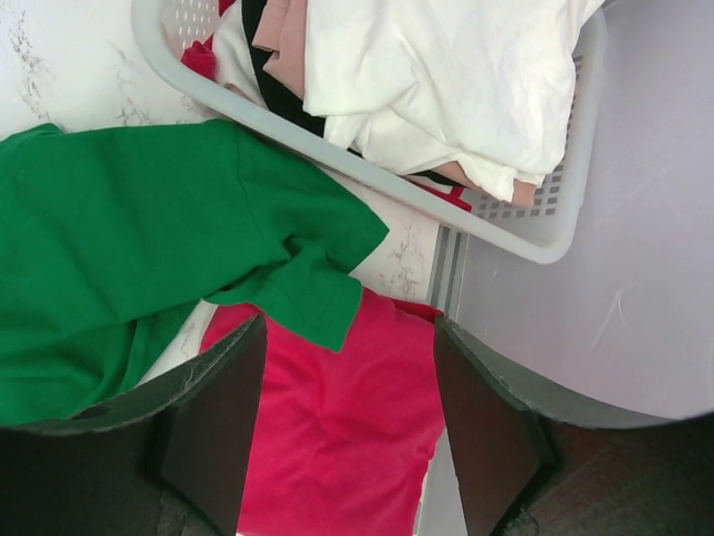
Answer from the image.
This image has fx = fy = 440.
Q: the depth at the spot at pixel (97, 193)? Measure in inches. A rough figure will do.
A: Around 10 inches
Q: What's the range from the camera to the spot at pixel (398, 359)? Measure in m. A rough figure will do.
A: Around 0.35 meters
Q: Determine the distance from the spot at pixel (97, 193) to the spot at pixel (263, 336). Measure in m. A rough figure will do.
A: Around 0.18 meters
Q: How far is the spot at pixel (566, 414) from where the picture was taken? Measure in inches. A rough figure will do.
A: Around 3 inches
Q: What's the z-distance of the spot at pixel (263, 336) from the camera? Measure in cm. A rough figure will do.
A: Around 15 centimeters
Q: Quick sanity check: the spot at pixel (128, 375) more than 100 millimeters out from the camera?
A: Yes
